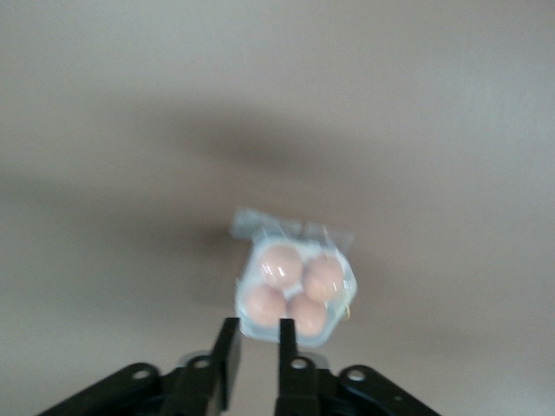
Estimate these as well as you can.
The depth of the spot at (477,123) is 34.2 centimeters.
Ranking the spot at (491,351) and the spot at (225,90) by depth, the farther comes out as the spot at (491,351).
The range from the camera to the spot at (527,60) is 32.2 centimeters.
